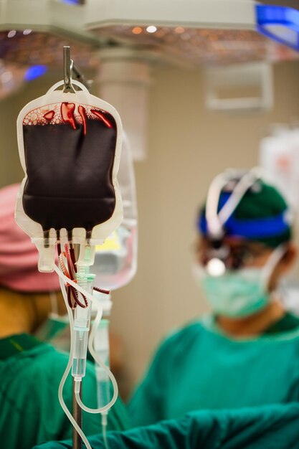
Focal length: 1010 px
Give the depth of the blood transfusion bag seen at <69, 170> relative to the camera. In feet, please. Digits only.
4
How far is the surgical mask seen at <239, 287> from me, looking through this camera in feet? Digits only.
6
camera to the iv tubing seen at <92, 353> distance pls
In feet, please. Digits only.
4
Report the depth value at the head-mounted magnifier loupes seen at <223, 215>. In feet, please. Digits only.
6
